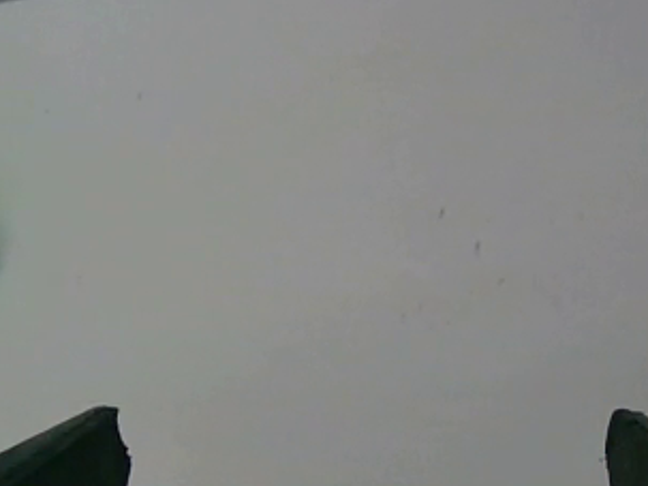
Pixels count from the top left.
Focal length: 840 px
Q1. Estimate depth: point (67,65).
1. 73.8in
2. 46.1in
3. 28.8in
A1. 3. 28.8in

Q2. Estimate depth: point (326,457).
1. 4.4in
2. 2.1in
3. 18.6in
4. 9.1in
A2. 3. 18.6in

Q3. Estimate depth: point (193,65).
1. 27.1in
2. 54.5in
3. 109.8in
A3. 1. 27.1in

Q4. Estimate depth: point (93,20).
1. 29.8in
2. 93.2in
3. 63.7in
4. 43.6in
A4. 1. 29.8in

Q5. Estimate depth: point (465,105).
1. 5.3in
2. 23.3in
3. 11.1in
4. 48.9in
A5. 2. 23.3in

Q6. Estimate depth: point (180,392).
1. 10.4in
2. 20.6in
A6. 2. 20.6in

